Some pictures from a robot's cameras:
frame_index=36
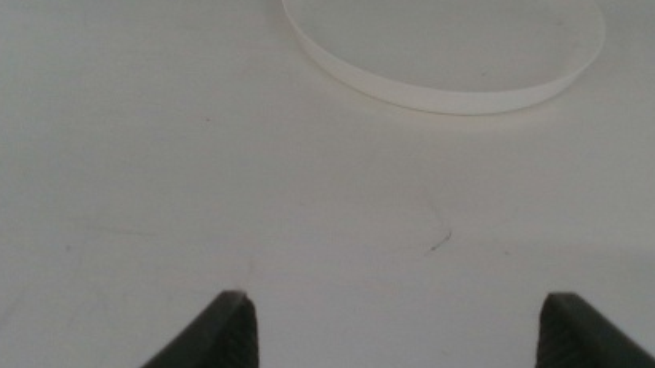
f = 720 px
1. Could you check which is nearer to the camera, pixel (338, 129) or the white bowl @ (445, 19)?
Pixel (338, 129)
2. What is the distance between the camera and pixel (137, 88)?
36.7 cm
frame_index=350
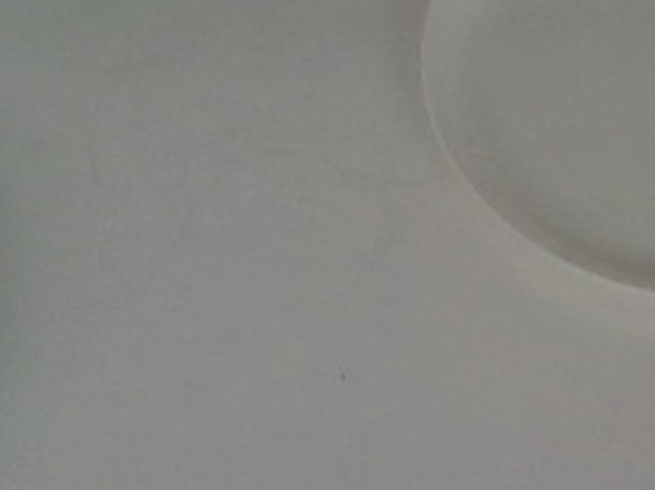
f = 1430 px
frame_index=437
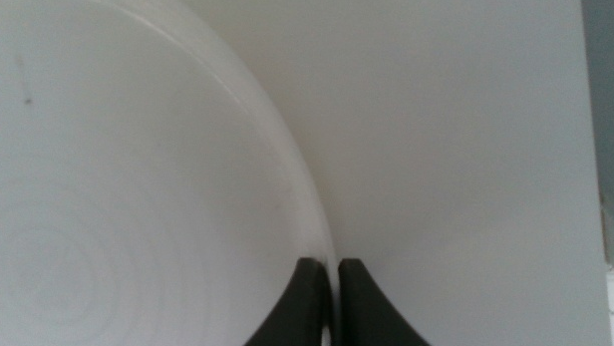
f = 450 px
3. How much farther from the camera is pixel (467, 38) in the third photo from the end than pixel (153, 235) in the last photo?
28.6 cm
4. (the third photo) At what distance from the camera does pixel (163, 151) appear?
12.9 cm
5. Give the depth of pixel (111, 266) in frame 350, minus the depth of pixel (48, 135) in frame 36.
13.0 cm
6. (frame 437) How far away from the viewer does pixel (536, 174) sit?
12.1 cm
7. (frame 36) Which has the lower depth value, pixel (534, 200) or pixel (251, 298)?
Pixel (251, 298)
